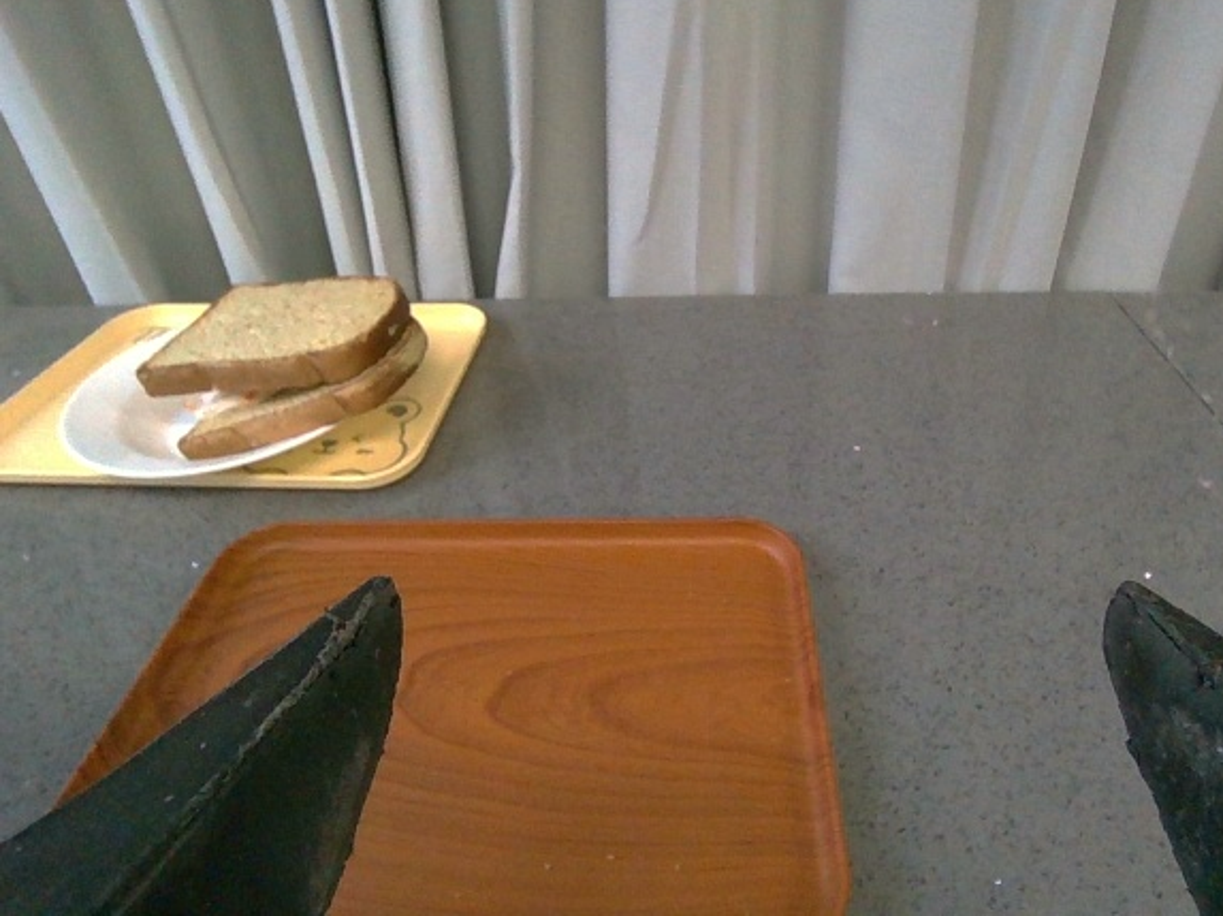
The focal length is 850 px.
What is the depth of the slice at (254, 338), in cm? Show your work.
Actual size: about 15.2 cm
Opposite edges: (167, 345), (403, 327)
Size in the image = sqrt((403 - 167)^2 + (345 - 327)^2) = 237 px
Depth = focal length * actual size / size in the image = 850 * 15.2 / 237 = 54.5 cm
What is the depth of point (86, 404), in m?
0.583
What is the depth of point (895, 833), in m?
0.326
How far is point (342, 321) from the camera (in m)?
0.510
